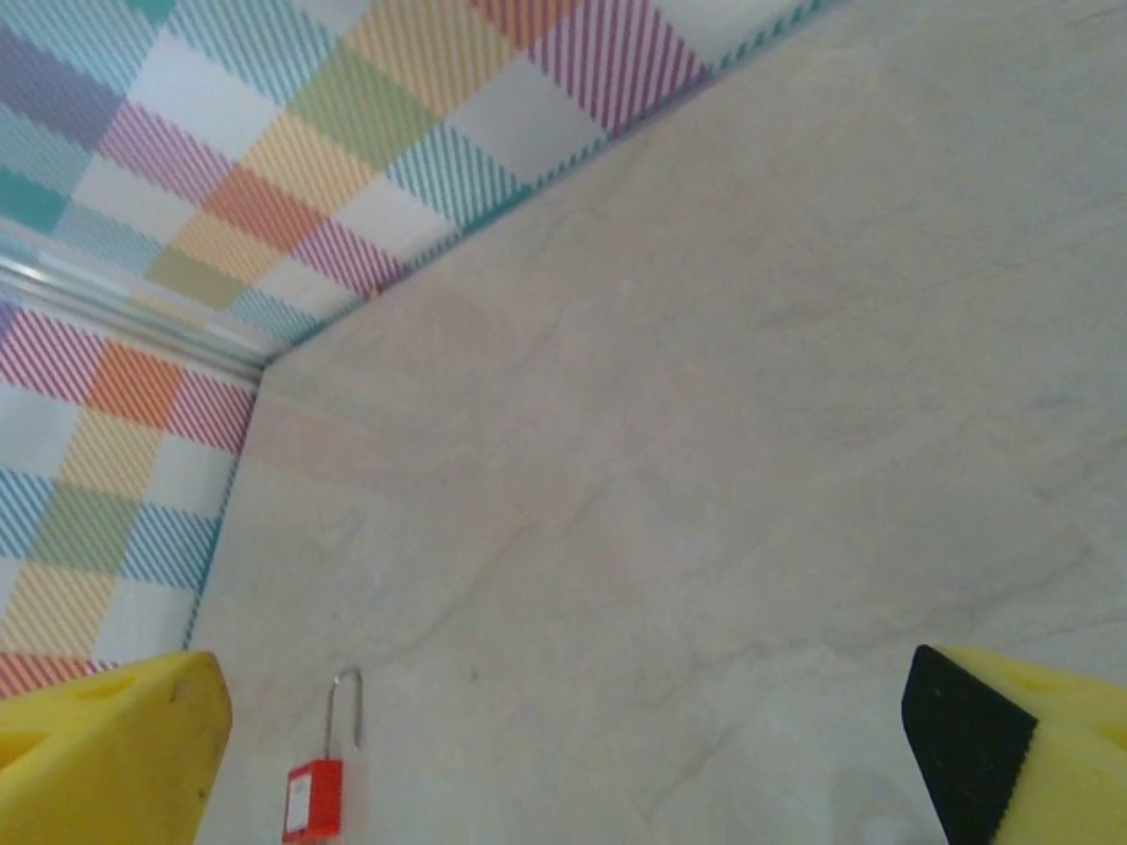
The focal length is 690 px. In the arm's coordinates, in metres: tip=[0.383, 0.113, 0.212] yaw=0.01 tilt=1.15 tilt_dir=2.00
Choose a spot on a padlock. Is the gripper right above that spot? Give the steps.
Padlock: pixel (314, 793)
Going straight down, the gripper lands at: (990, 764)
Offset right in the image ~ -0.395 m
Offset up in the image ~ 0.005 m (measured in the arm's xy plane; from this camera angle, the point appears below the landing spot)
Image right, in the arm's axes = (cos(yaw), sin(yaw)) = (cos(0.01), sin(0.01)) = (1.000, 0.010)
Image up, in the arm's axes = (-sin(yaw), cos(yaw)) = (-0.010, 1.000)
Move = offset right * image right + offset up * image up = -0.395 * (1.000, 0.010) + 0.005 * (-0.010, 1.000) = (-0.395, 0.001) m
New position = tip + move = (0.383, 0.113) + (-0.395, 0.001) = (-0.012, 0.114) m
Distance to move = sqrt((-0.395)**2 + 0.001**2) = 0.395 m
Lined up (within 0.02 m)? 0.395 >= 0.02, so no
